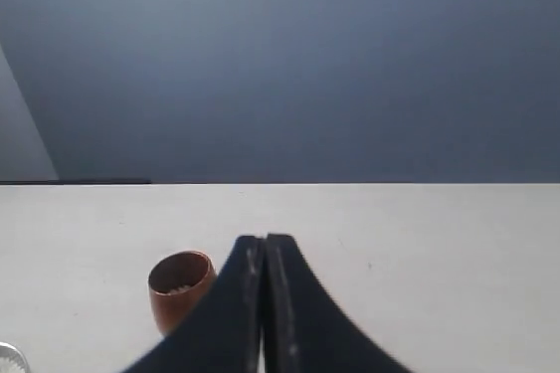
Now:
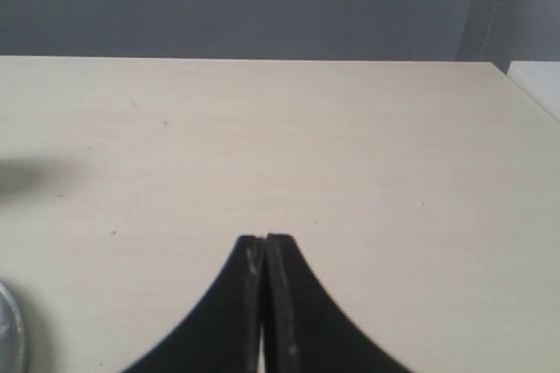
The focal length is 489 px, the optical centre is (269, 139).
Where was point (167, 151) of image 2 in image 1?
[376, 301]
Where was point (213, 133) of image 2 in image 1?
[418, 282]
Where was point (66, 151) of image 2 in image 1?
hidden
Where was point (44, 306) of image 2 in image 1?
out of view
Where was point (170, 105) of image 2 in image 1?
[374, 244]
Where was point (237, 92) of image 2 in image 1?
[438, 228]
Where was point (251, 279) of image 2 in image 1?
on the gripper
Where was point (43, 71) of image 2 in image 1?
[263, 202]
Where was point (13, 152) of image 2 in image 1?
hidden
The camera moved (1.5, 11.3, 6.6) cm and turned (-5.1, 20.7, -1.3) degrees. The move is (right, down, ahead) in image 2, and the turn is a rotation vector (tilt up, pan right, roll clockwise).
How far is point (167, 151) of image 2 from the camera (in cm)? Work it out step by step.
Match in image 1: (376, 301)
Lens distortion: small
With the camera's turn undone = (376, 301) rotated by (5.1, -20.7, 1.3) degrees = (194, 252)
Disparity in y = 252 − 151 = 101 px
Pixels from centre = 252 − 139 = 113 px
Depth = (focal length × move down − pixels from centre × move ahead) / disparity = (489 × 11.3 − 113 × 6.6) / 101 = (5525.7 − 745.8) / 101 = 4779.9 / 101 = 47.3 cm
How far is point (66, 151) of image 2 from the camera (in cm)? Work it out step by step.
Match in image 1: hidden, so can't triangulate
Depth ≈ 47.4 cm
